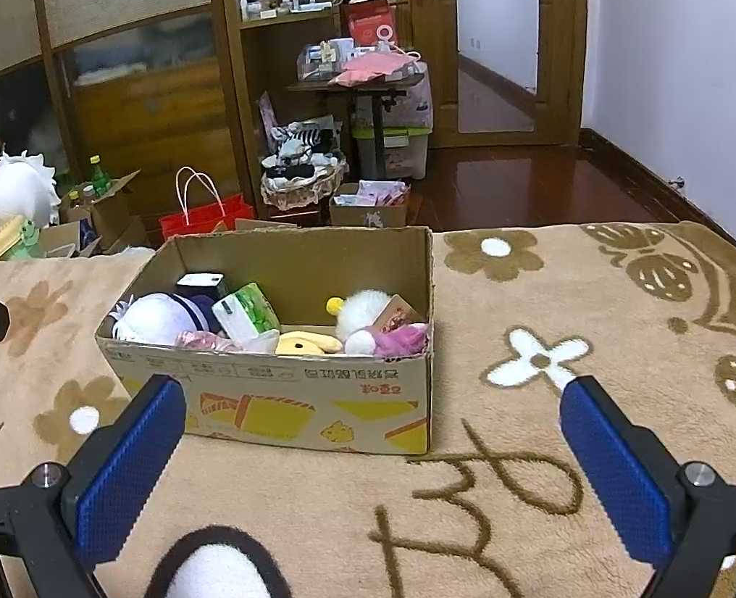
<question>What's the range from the camera to the pink plush at pixel [401, 339]?
(A) 0.21 metres
(B) 0.32 metres</question>
<answer>B</answer>
<question>Estimate the real-world distance between the open cardboard box at pixel [303, 401] and the tan flowered blanket at pixel [632, 374].
(A) 0.13 metres
(B) 0.56 metres
(C) 1.14 metres
(D) 0.27 metres</question>
<answer>D</answer>
<question>is the green pack at pixel [249, 310] further away than 0.15 metres from cam
(A) Yes
(B) No</question>
<answer>A</answer>
